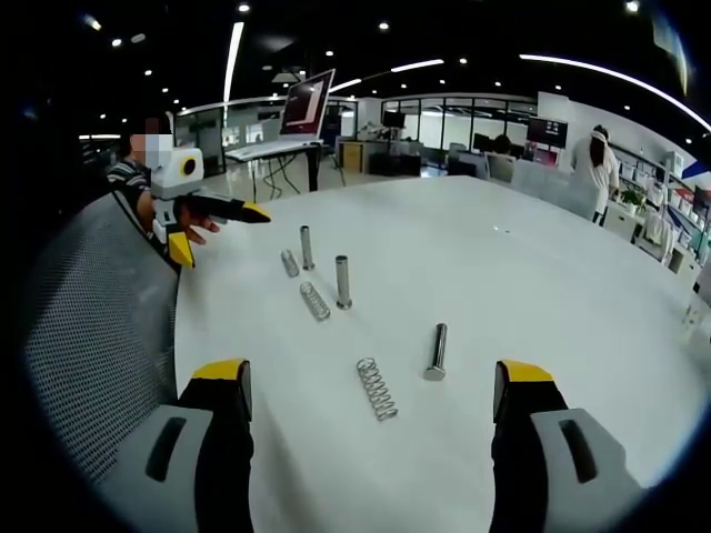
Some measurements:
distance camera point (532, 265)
32.7 cm, roughly.
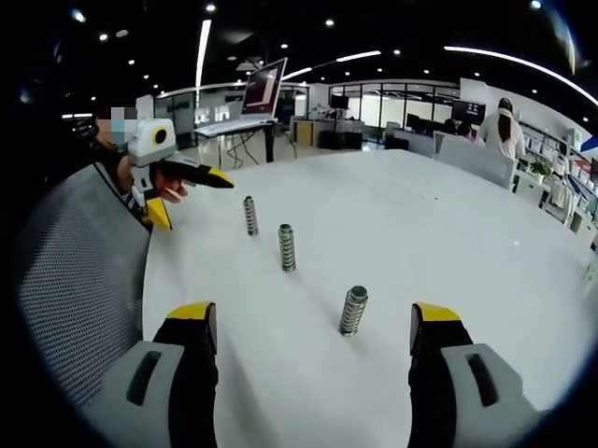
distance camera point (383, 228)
30.4 cm, roughly.
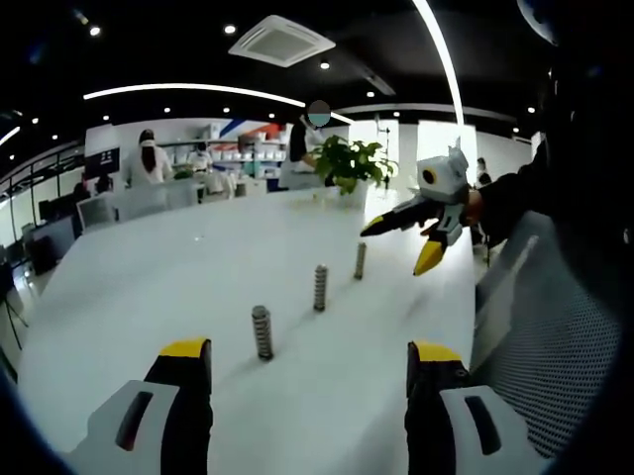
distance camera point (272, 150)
451.8 cm, roughly.
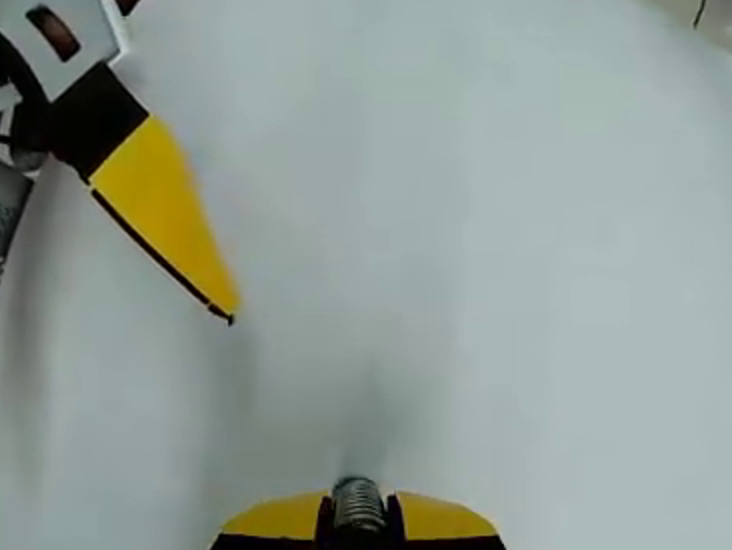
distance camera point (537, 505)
13.2 cm, roughly.
